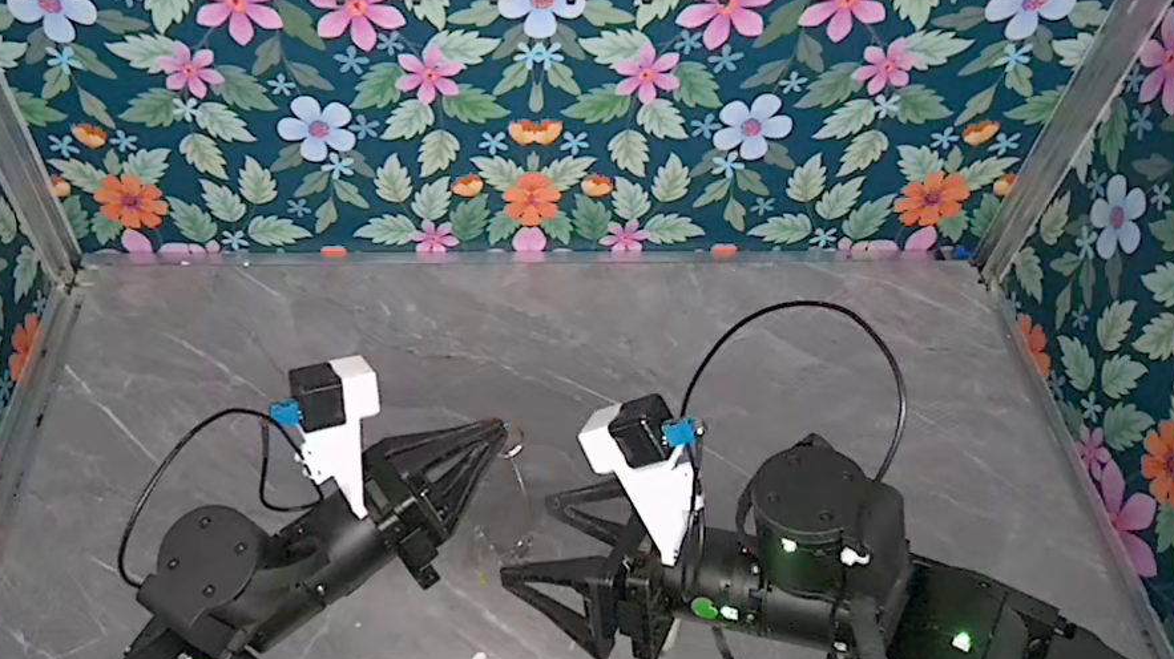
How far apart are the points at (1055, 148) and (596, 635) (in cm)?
88.6
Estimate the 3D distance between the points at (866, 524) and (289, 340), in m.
0.808
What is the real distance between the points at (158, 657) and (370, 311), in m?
0.641
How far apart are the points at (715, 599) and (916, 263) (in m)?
0.857
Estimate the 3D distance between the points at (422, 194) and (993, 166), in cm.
68.7
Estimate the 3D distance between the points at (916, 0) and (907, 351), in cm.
39.2
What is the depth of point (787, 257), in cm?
126.9
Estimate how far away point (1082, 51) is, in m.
1.039
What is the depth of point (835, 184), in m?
1.190
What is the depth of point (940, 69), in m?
1.066
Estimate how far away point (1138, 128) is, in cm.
100.9
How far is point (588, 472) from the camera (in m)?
0.560
